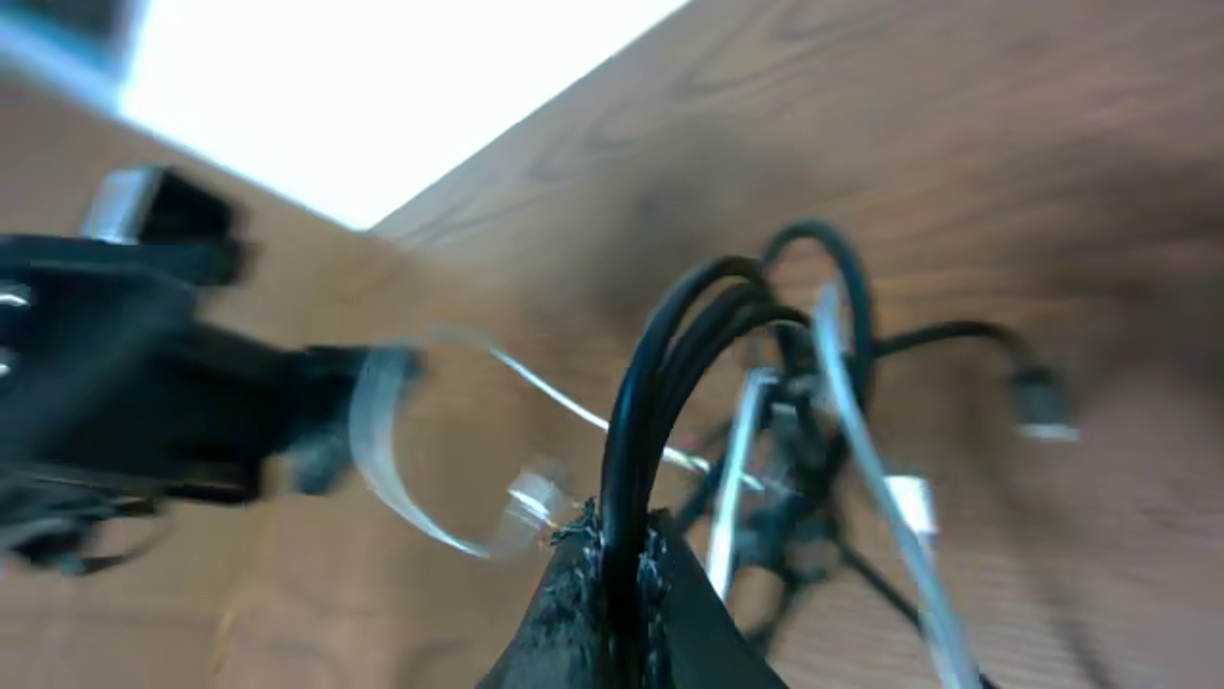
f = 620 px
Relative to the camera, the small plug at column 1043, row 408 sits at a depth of 23 cm.
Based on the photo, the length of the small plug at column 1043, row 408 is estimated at 3 cm.
